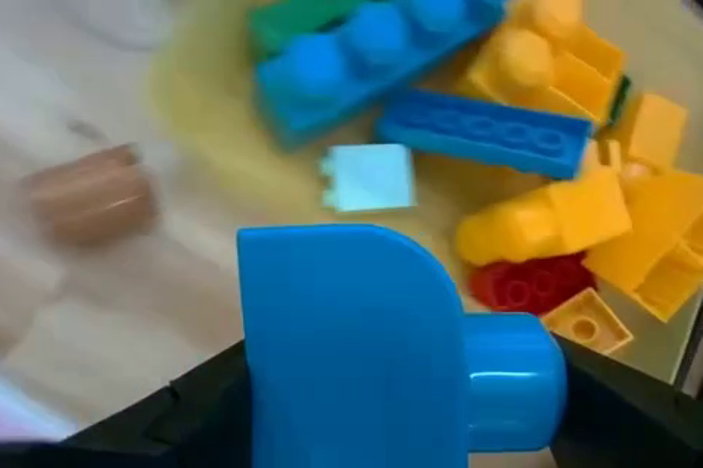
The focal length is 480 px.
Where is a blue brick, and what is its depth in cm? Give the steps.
Pixel: (348, 353)
Edges: (251, 376), (565, 376)
Size in pixels = 565 − 251 = 314 px
Physical size ≈ 5.7 cm
Depth = focal length × physical size / size in pixels = 480 × 5.7 / 314 = 8.7 cm
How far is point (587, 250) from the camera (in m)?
0.23
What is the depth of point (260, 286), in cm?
7.9
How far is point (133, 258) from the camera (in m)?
0.22
